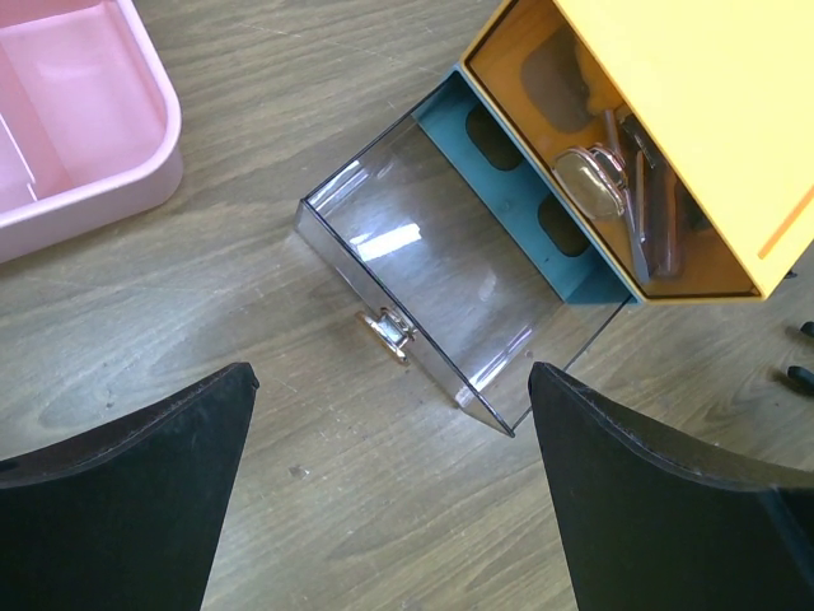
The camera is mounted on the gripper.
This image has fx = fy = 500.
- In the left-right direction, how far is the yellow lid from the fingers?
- 13.2 centimeters to the right, more or less.
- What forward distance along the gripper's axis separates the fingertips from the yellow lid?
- Around 12.4 centimeters to go.
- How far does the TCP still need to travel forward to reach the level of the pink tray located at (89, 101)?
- 17.2 centimeters forward.
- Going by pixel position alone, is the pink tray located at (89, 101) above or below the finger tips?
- The pink tray located at (89, 101) appears above the finger tips in the photo.
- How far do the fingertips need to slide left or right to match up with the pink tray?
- 16.4 centimeters to the left to line up with the pink tray.
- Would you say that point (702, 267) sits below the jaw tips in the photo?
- No.
